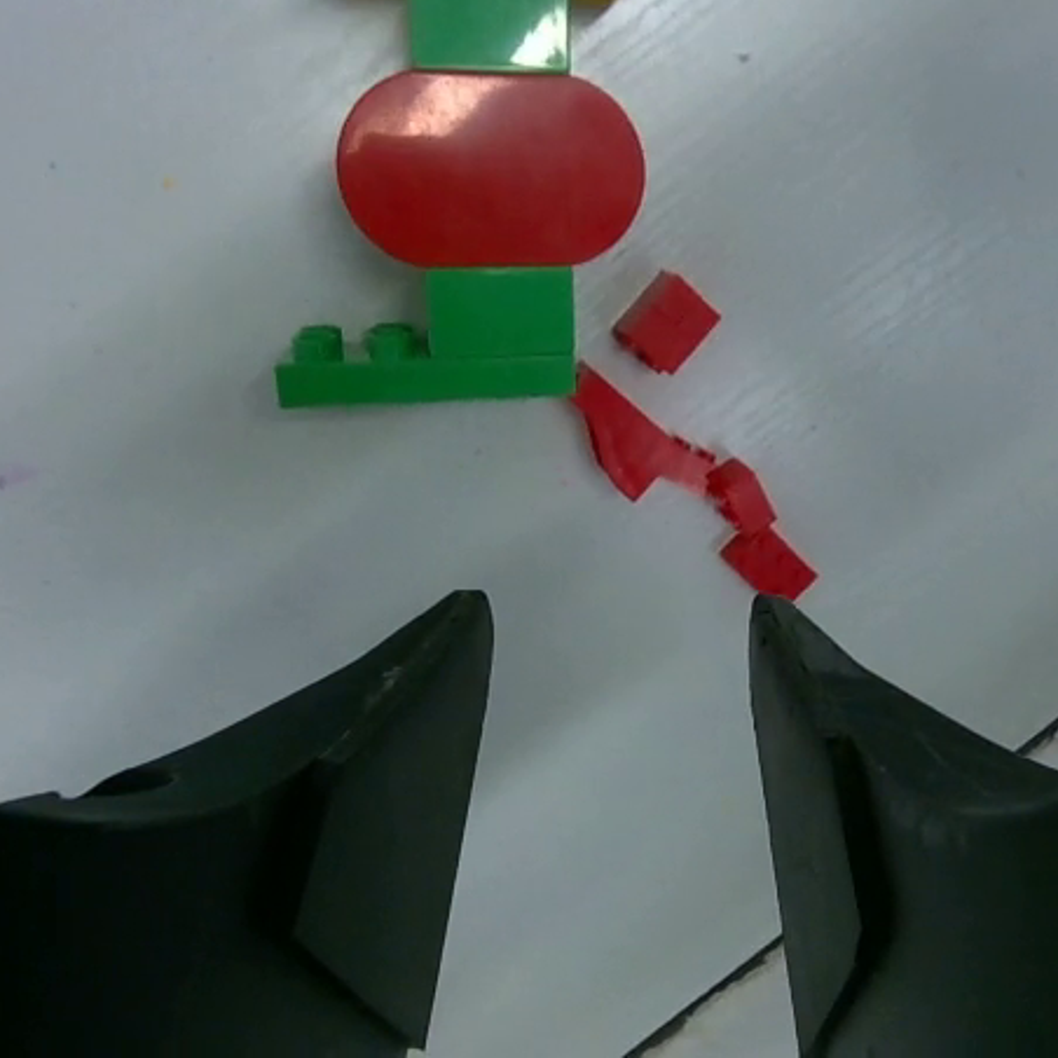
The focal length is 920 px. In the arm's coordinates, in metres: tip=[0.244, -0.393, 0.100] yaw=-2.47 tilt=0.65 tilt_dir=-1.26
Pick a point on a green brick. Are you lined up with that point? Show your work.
Green brick: at (476, 17)
Where the gripper would land if lowered vertically: (534, 471)
Offset right in the image ~ -0.012 m
Offset up in the image ~ 0.099 m
Image right, in the arm's axes = (cos(yaw), sin(yaw)) = (cos(-2.47), sin(-2.47)) = (-0.783, -0.622)
Image up, in the arm's axes = (-sin(yaw), cos(yaw)) = (0.622, -0.783)
Move = offset right * image right + offset up * image up = -0.012 * (-0.783, -0.622) + 0.099 * (0.622, -0.783) = (0.071, -0.070) m
Goal = tip + move = (0.244, -0.393) + (0.071, -0.070) = (0.315, -0.463) m
Distance to move = sqrt(0.071**2 + (-0.070)**2) = 0.100 m
Lined up (within 0.02 m)? 0.100 >= 0.02, so no
